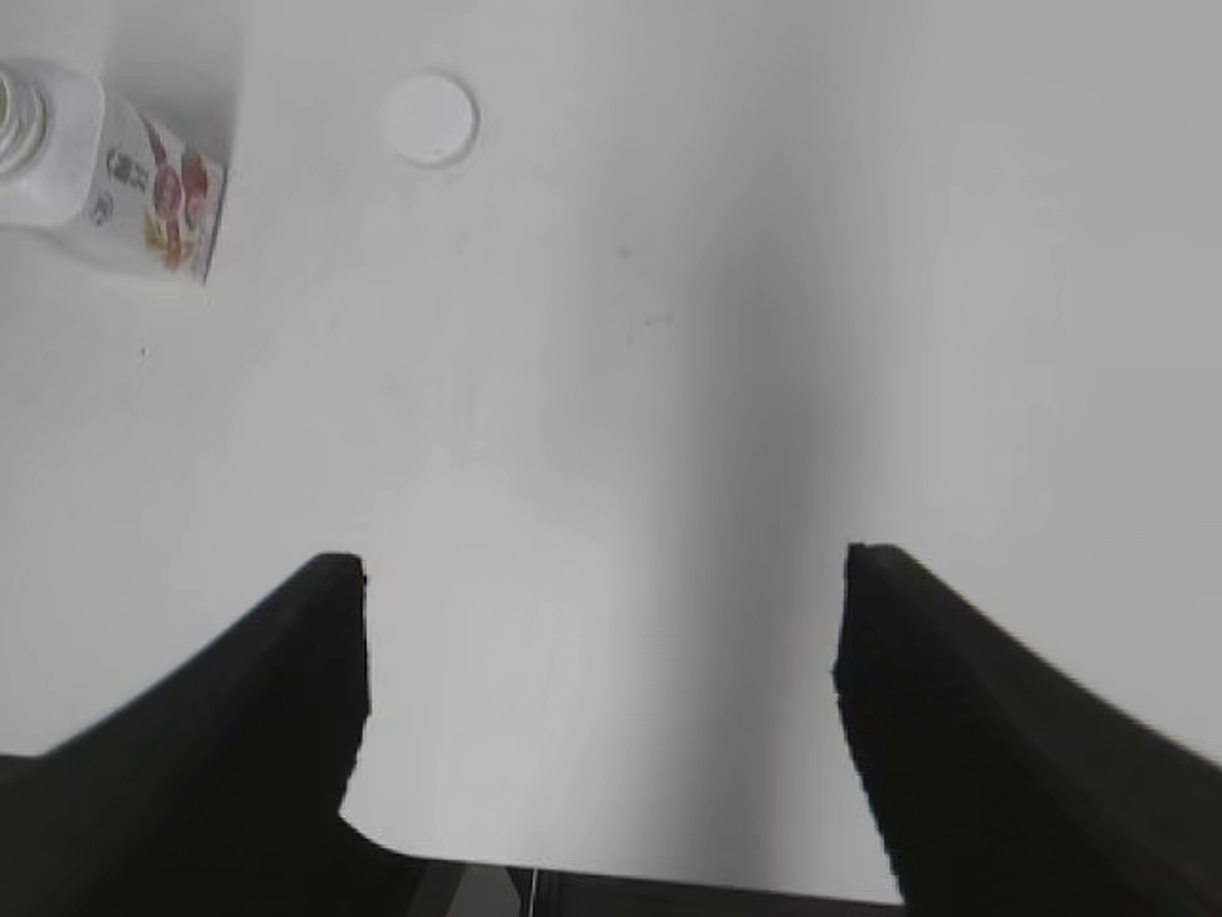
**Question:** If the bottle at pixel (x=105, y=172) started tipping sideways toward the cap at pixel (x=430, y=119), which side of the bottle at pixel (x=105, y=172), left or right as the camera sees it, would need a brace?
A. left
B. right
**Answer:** B. right

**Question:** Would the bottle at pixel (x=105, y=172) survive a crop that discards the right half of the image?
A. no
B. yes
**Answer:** B. yes

